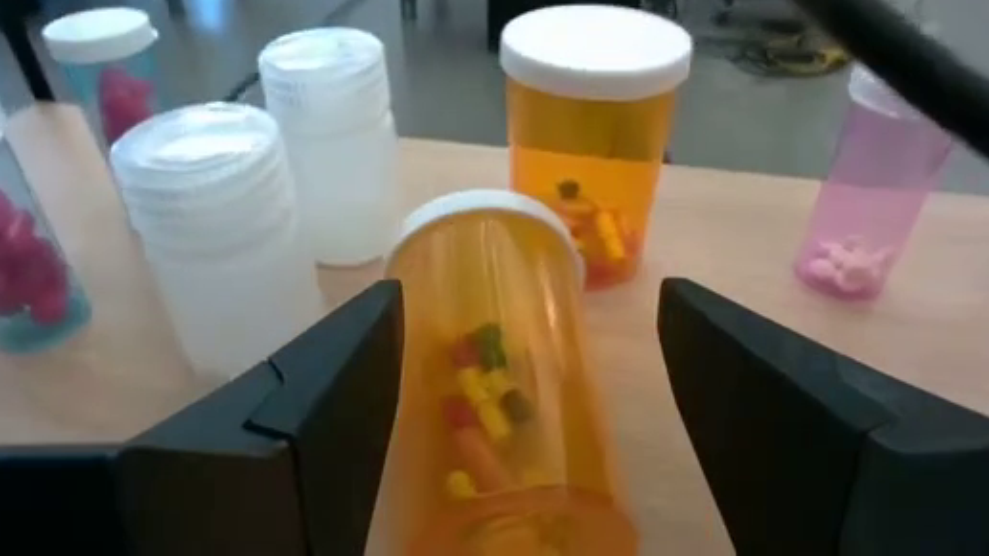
(1) Suppose the pink bottle near (x=894, y=146) was accidentally set down in the white cap near (x=581, y=50)'s spot. To return it, should it go right or left in this view?
Solution: Right
(2) If the white cap near (x=581, y=50) is towed to the left on screen, is it being pulled toward the pink bottle near (x=894, y=146)?
Solution: No
